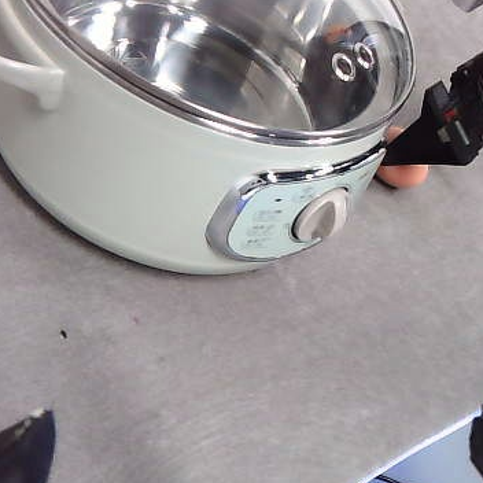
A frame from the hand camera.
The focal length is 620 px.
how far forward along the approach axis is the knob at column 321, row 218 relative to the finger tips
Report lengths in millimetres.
229 mm in the pointing direction.
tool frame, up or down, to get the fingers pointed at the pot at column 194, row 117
Go up.
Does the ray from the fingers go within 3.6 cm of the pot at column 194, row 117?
No.
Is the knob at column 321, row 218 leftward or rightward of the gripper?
Right, that's it.
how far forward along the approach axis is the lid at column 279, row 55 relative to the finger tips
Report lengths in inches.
About 14.6 in.
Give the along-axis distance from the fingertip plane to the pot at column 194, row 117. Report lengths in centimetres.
18.1 cm more.
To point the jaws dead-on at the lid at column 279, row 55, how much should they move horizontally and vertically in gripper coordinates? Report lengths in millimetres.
It's 9 mm right and 81 mm up.
